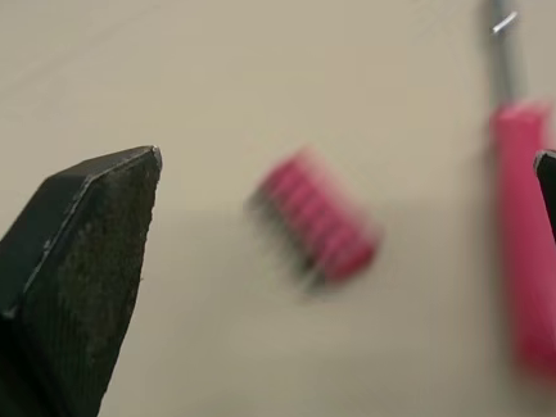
Depth order question: does pixel <112, 334> come after pixel <384, 272> going away from the camera?
Answer:
no
Which is farther away in this picture, pixel <290, 267> or pixel <86, 238>?
Answer:
pixel <290, 267>
Quick sanity check: pixel <271, 177> more than 9cm out from the camera?
Answer:
yes
